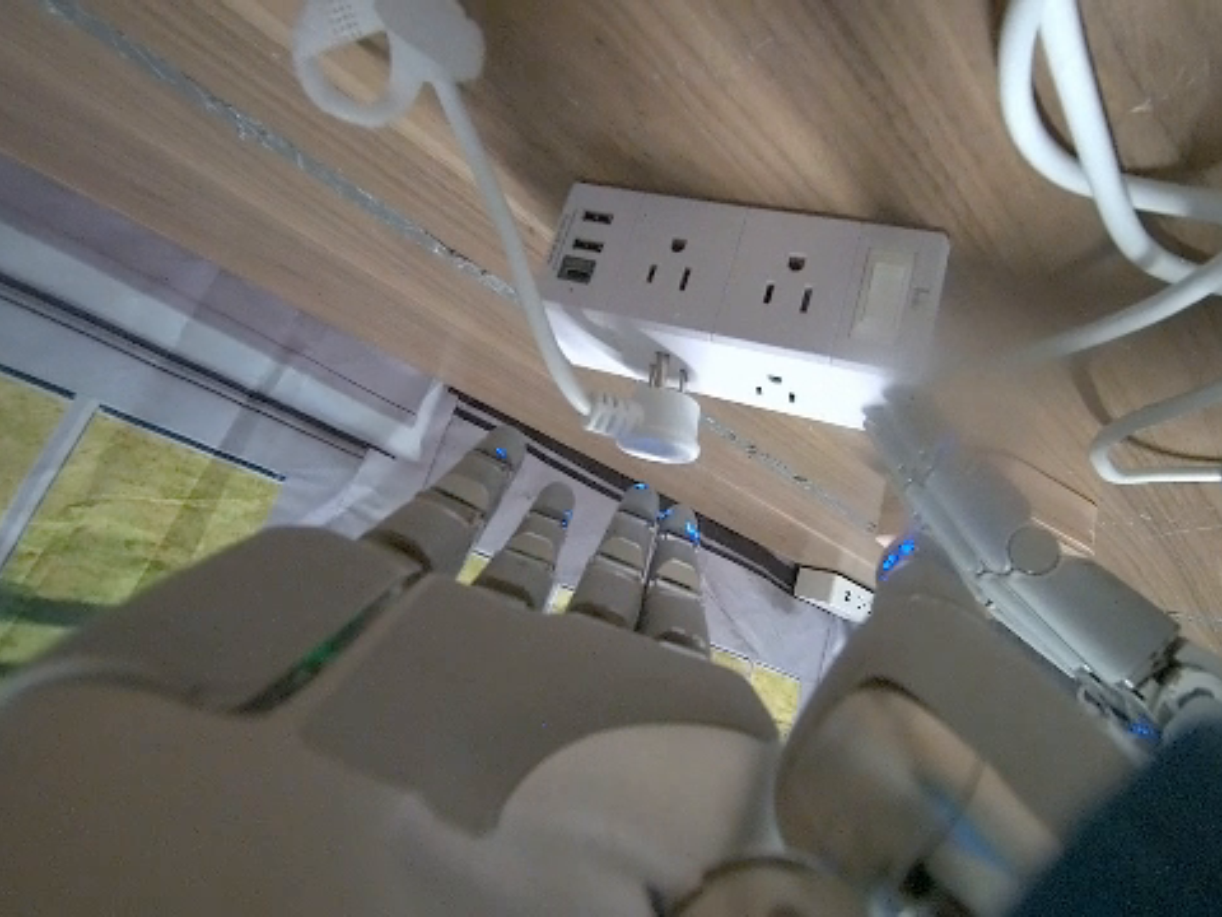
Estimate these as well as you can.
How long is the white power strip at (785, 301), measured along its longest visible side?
13.9 centimetres
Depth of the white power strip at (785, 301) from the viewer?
19.5 centimetres
